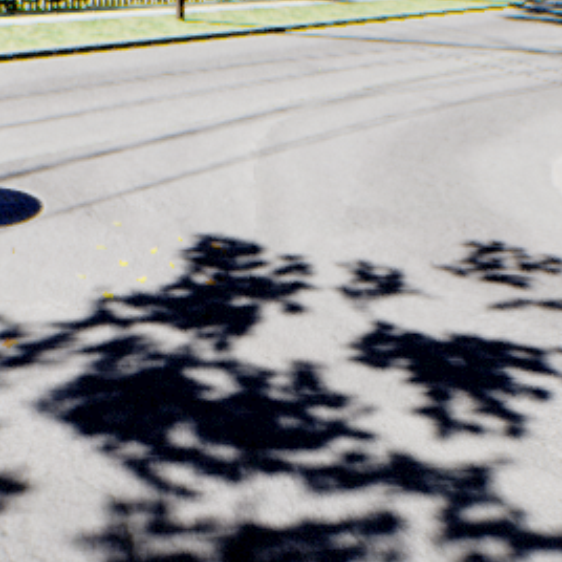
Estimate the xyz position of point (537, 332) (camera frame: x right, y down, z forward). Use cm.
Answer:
(222, 49, 590)

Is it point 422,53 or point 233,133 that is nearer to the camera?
point 233,133

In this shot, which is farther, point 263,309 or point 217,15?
point 217,15

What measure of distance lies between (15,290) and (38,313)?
43 centimetres

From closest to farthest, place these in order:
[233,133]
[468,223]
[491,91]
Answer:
[468,223], [233,133], [491,91]

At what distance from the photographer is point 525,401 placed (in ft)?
16.2

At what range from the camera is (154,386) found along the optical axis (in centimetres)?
462

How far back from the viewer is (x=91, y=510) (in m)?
3.54

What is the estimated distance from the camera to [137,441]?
4094mm

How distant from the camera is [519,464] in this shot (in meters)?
4.29

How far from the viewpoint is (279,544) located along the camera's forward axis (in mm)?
3463

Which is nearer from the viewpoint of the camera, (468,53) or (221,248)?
(221,248)

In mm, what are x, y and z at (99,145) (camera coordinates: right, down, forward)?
(-2335, -1626, 9097)

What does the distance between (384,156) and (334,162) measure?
0.88 metres

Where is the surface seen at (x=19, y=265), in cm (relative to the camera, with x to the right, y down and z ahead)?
(-231, -9, 601)

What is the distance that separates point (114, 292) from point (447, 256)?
341cm

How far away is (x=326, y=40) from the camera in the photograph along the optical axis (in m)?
17.6

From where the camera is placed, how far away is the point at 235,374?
4865 millimetres

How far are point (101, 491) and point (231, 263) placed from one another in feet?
10.4

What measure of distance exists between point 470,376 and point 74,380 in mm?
2960

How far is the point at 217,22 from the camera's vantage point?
1762cm

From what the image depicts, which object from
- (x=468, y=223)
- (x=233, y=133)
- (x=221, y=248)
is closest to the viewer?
(x=221, y=248)

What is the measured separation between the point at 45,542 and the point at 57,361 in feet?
5.57
